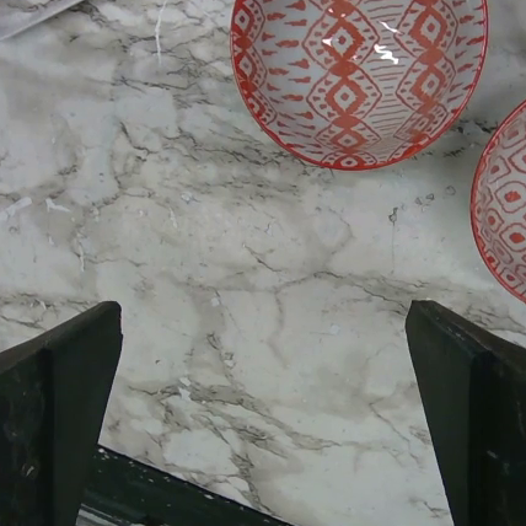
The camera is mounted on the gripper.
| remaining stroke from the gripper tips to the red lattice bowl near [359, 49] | 6.8 inches. |
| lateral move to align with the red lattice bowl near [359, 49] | Right 2.0 inches. |
